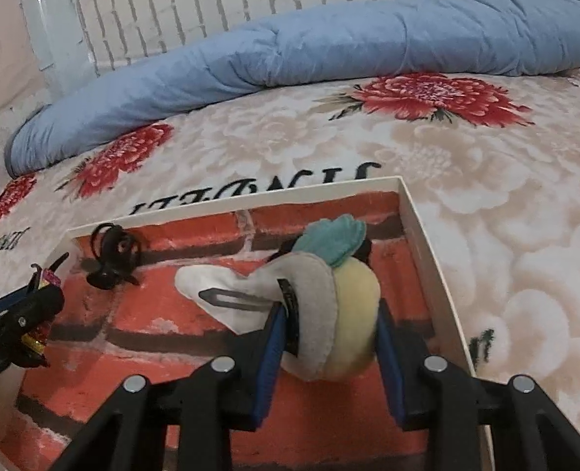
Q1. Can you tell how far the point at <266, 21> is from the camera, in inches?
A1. 21.8in

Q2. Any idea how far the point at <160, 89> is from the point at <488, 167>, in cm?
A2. 61.8cm

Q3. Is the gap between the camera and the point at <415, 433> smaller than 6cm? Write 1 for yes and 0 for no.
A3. 0

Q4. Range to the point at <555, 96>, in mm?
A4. 332mm

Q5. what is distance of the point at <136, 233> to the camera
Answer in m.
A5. 0.248m

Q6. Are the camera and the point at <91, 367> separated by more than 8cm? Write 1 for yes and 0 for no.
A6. 1

